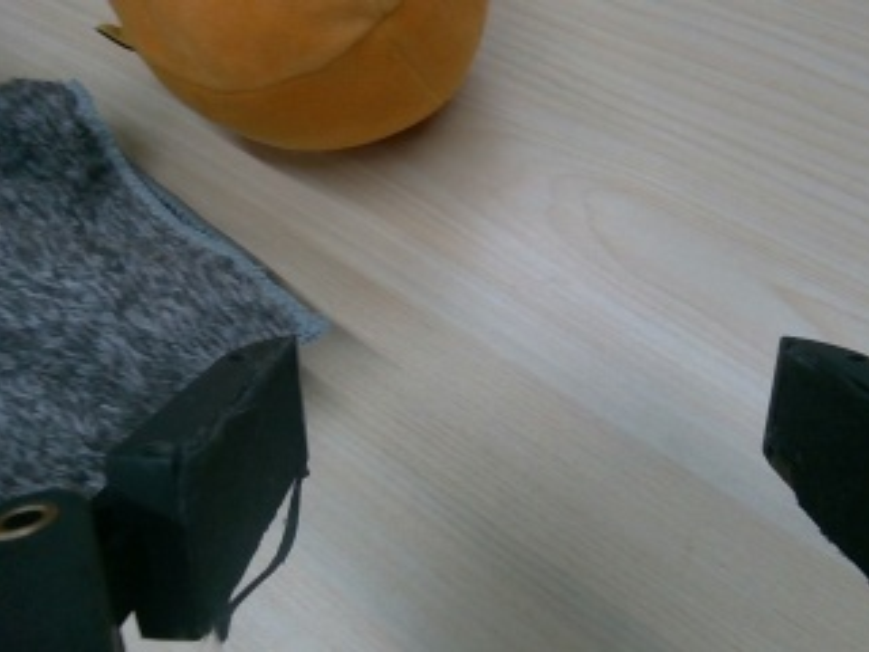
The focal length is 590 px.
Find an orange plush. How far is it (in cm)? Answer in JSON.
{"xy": [316, 74], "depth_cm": 16.5}
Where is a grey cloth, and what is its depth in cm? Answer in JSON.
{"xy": [85, 294], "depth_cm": 16.4}
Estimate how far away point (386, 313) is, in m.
0.194
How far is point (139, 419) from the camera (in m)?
0.164
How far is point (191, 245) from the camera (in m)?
0.191
